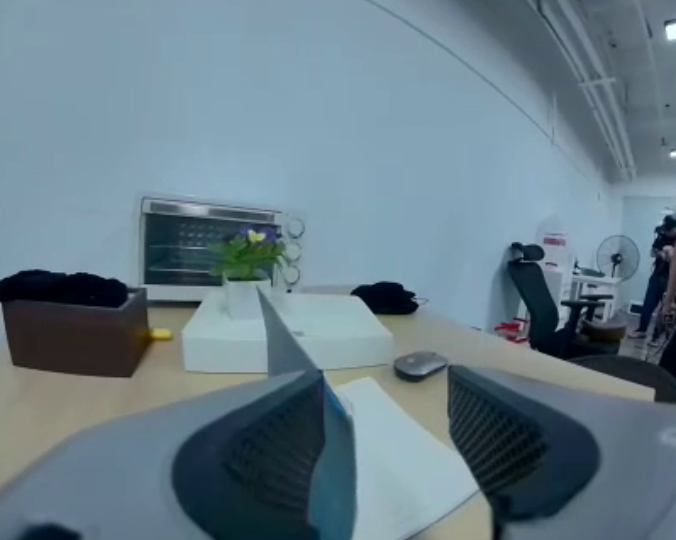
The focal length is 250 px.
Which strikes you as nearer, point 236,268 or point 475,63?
point 236,268

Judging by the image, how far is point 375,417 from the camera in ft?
0.90

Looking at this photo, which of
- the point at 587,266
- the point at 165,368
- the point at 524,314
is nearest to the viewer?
the point at 165,368

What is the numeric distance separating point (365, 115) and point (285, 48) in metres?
0.42

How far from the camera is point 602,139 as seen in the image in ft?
8.82

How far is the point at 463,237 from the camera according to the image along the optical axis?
1335 mm

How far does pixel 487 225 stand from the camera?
4.665ft

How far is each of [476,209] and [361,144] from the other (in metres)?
0.84

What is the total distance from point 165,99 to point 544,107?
2862 millimetres

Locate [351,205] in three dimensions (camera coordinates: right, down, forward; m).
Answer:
(0.051, -0.261, 1.014)

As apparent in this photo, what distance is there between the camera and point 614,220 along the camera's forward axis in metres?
3.21

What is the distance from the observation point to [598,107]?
5.160 ft

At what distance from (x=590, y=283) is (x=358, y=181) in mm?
2892

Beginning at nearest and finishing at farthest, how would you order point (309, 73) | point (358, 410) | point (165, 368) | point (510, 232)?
point (358, 410) → point (165, 368) → point (309, 73) → point (510, 232)

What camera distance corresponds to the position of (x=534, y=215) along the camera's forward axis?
171.2 centimetres

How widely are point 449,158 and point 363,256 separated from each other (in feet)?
2.43

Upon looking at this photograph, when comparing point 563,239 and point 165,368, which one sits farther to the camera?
point 563,239

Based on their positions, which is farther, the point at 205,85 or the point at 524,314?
the point at 524,314

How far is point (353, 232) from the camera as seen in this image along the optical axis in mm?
1039

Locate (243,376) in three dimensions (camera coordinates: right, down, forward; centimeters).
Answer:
(-13.9, 15.3, 35.7)

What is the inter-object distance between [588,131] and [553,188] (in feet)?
6.92

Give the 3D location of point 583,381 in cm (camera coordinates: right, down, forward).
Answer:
(41.4, 20.9, 30.7)

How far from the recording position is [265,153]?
2.756ft
